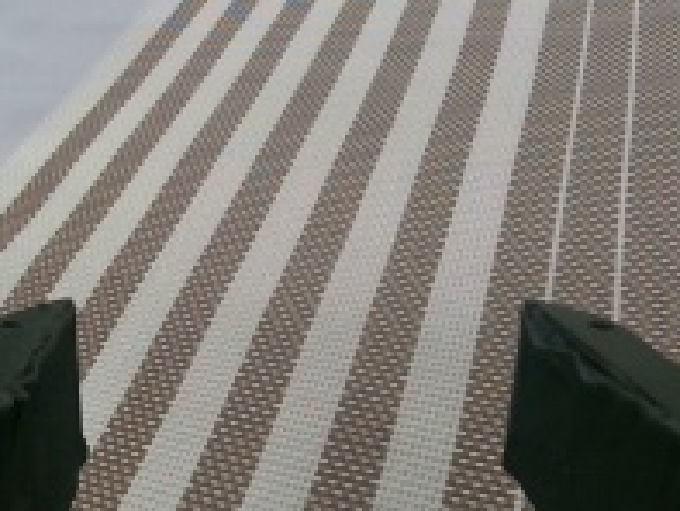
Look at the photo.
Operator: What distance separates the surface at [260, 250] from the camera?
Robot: 182 mm.
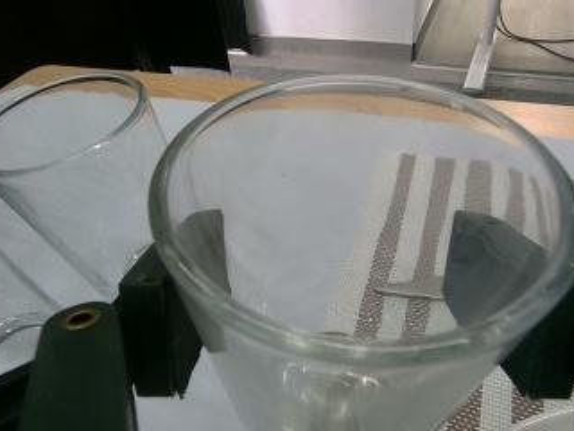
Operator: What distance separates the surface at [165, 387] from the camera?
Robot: 74 mm.
